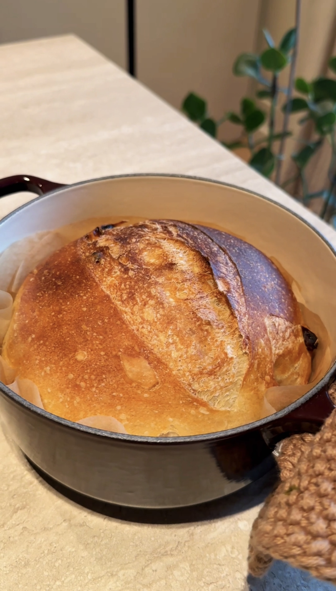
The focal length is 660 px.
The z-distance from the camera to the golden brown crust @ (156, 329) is 47.3 cm.
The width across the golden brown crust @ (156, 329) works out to 21.0 cm.
